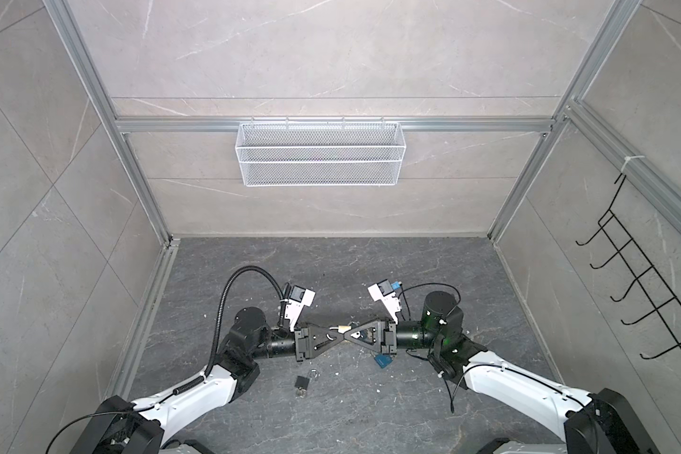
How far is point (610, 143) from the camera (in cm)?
75.5
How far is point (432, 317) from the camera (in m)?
0.633
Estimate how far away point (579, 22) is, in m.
0.776
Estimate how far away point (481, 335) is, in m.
0.992
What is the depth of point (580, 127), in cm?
83.6
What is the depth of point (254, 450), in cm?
79.6
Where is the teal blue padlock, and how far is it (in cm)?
(382, 360), 91.9 cm
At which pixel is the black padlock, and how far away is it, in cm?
(302, 382), 89.1 cm
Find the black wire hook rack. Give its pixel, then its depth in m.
(647, 290), 0.698 m
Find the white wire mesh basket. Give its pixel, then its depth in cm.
(263, 160), 95.6 cm
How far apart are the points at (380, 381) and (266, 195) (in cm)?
67.5
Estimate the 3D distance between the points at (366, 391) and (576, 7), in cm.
99.7
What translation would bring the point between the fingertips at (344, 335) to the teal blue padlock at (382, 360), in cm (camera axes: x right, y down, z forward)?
11.8, 10.8, 19.9
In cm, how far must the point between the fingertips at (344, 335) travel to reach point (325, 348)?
5.1
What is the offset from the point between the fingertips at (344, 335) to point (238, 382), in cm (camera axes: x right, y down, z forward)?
-19.8, 6.3, -10.4
